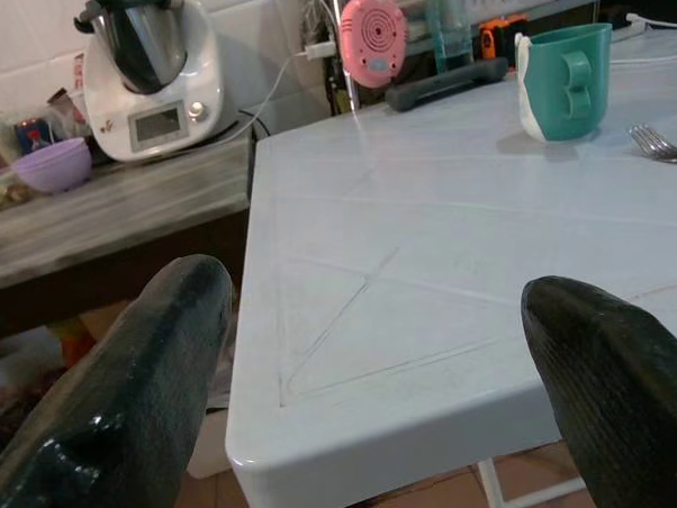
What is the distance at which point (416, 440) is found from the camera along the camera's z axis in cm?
19.7

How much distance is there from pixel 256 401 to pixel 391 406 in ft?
0.222

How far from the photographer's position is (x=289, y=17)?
1122 mm

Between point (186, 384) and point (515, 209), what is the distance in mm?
314

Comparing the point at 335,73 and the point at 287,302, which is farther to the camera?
the point at 335,73

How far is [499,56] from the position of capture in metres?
0.792

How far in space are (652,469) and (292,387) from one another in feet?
0.602

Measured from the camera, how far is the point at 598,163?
37.6 cm

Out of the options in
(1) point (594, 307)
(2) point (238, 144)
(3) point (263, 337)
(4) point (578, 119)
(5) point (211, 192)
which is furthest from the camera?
(2) point (238, 144)

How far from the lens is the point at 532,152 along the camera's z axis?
17.15 inches

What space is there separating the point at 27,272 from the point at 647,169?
66.3 centimetres

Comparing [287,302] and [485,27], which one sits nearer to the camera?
[287,302]

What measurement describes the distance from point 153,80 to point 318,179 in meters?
0.562

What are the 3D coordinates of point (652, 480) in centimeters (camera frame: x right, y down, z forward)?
(4.3, 3.1, 6.2)

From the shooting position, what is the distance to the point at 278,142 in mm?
808

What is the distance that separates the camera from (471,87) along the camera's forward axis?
0.757m

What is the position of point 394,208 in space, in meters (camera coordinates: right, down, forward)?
(0.049, -0.040, 0.403)

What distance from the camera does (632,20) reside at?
78.1 cm

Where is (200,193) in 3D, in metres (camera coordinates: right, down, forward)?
(-0.188, -0.082, 0.632)

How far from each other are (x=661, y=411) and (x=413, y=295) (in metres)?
0.216

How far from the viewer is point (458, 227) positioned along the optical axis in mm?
341

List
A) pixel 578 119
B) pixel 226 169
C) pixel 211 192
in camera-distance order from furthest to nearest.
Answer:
pixel 226 169 > pixel 211 192 > pixel 578 119

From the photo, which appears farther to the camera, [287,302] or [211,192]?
[211,192]
